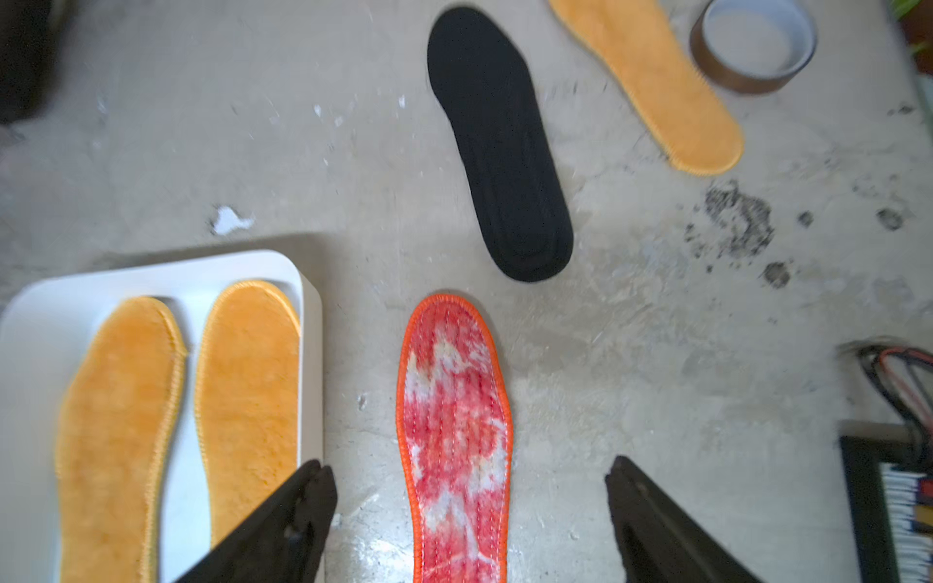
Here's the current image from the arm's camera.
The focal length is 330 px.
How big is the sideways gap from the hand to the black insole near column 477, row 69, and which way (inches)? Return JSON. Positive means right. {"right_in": 0.3}
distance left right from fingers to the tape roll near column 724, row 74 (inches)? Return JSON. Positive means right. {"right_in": 8.0}
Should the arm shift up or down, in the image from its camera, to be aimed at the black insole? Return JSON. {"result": "up"}
